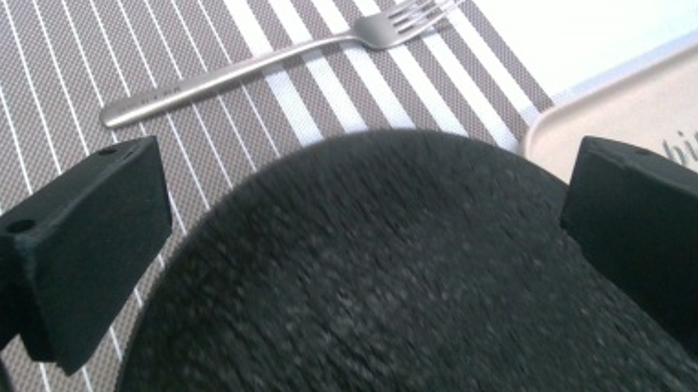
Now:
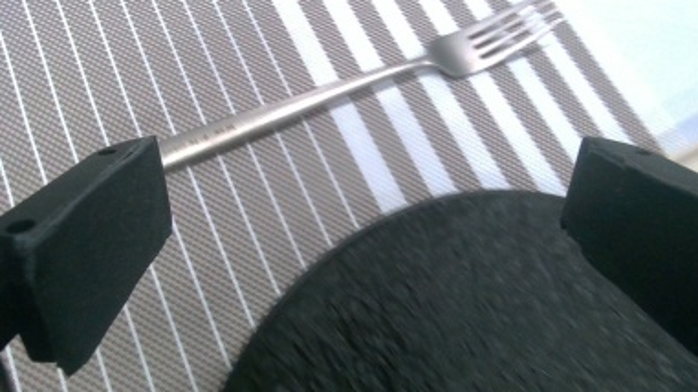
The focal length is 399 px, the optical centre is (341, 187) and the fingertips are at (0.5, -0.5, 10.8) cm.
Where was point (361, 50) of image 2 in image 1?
[294, 28]
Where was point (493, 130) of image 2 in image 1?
[408, 92]
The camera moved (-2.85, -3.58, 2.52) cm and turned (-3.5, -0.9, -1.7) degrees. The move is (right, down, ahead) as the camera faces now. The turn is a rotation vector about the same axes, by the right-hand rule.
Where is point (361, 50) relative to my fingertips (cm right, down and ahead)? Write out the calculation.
Same point in image 1: (294, 28)
Lens distortion: small
Corrected for the turn = (294, 28) rotated by (3.5, 0.9, 1.7) degrees = (304, -2)
Disparity in x = 304 − 361 = -57 px
Pixels from centre = 304 − 341 = -37 px
Depth = (focal length × move right − pixels from centre × move ahead) / disparity = (399 × (-2.85) − (-37) × 2.52) / (-57) = (-1137.15 − (-93.24)) / (-57) = -1043.91 / (-57) = 18.3 cm
Right of the camera = (x − centre x) × depth / focal length = (361 − 341) × 18.3 / 399 = 0.9 cm
Down from the camera = (y − centre y) × depth / focal length = (50 − 187) × 18.3 / 399 = -6.3 cm
From the fingertips = (right, down, depth) − fingertips = (0.9, -6.3, 18.3) − (0.5, -0.5, 10.8) = (0.4, -5.8, 7.5) cm
Between the fingers? no
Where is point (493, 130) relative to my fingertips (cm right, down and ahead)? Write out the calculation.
Same point in image 1: (408, 92)
Lens distortion: small
Corrected for the turn = (408, 92) rotated by (3.5, 0.9, 1.7) degrees = (419, 68)
Disparity in x = 419 − 493 = -74 px
Pixels from centre = 419 − 341 = 78 px
Depth = (focal length × move right − pixels from centre × move ahead) / disparity = (399 × (-2.85) − 78 × 2.52) / (-74) = (-1137.15 − 196.56) / (-74) = -1333.71 / (-74) = 18.0 cm
Right of the camera = (x − centre x) × depth / focal length = (493 − 341) × 18.0 / 399 = 6.9 cm
Down from the camera = (y − centre y) × depth / focal length = (130 − 187) × 18.0 / 399 = -2.6 cm
From the fingertips = (right, down, depth) − fingertips = (6.9, -2.6, 18.0) − (0.5, -0.5, 10.8) = (6.4, -2.1, 7.2) cm
Between the fingers? no
